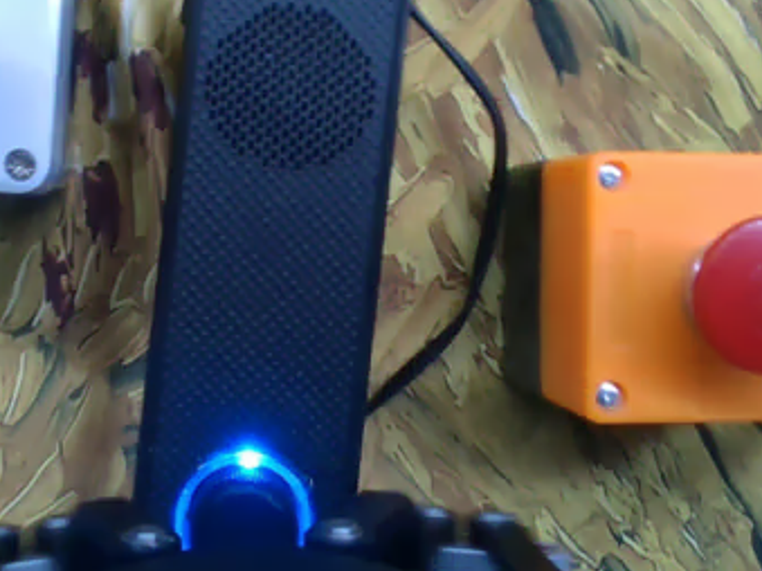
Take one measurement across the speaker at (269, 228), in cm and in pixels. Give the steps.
Real size ≈ 5.7 cm
Opposite edges: (166, 217), (380, 241)
Size in pixels = √((380 − 166)² + (241 − 217)²) = 215 px
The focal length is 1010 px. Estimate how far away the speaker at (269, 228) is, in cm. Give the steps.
Distance = focal length × real size ÷ size in pixels = 1010 × 5.7 ÷ 215 = 26.8 cm
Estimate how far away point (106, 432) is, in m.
0.32
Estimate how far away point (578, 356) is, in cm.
27.6
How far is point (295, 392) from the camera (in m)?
0.27
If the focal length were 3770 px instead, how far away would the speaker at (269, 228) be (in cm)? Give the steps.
Distance = focal length × real size ÷ size in pixels = 3770 × 5.7 ÷ 215 = 99.9 cm
